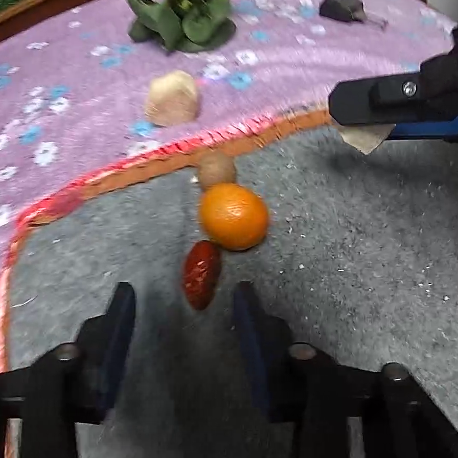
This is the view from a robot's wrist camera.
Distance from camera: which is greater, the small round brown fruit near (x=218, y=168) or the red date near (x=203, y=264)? The small round brown fruit.
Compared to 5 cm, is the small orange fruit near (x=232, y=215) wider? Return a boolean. False
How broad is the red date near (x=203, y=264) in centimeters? 1.7 cm.
